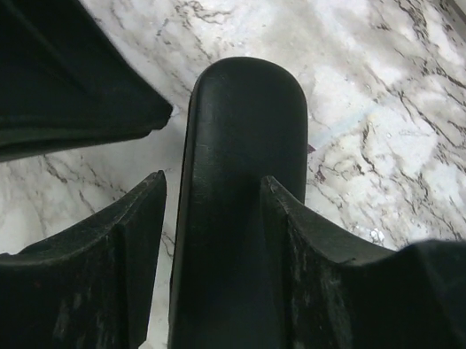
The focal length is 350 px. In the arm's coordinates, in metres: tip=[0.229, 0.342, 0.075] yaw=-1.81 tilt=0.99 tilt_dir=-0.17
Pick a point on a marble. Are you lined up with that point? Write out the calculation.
Marble: at (333, 3)
Where the gripper would land, going straight down: (216, 184)
Gap right in the image ≈ 0.068 m
Gap up in the image ≈ 0.107 m
Image right, in the arm's axes = (cos(yaw), sin(yaw)) = (cos(-1.81), sin(-1.81)) = (-0.237, -0.972)
Image up, in the arm's axes = (-sin(yaw), cos(yaw)) = (0.972, -0.237)
Move = gap right × image right + gap up × image up = 0.068 × (-0.237, -0.972) + 0.107 × (0.972, -0.237) = (0.088, -0.091) m
Goal = tip + move = (0.229, 0.342) + (0.088, -0.091) = (0.317, 0.251) m
Length of the move = √(0.088² + (-0.091)²) = 0.127 m
Lined up (within 0.02 m)? 0.127 ≥ 0.02, so no
